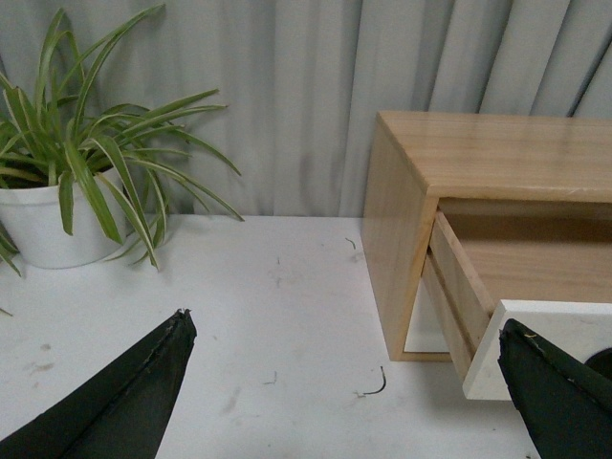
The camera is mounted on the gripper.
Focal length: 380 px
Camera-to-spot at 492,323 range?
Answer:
8.5 inches
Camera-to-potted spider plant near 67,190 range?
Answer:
16.1 inches
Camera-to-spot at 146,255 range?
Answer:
22.6 inches
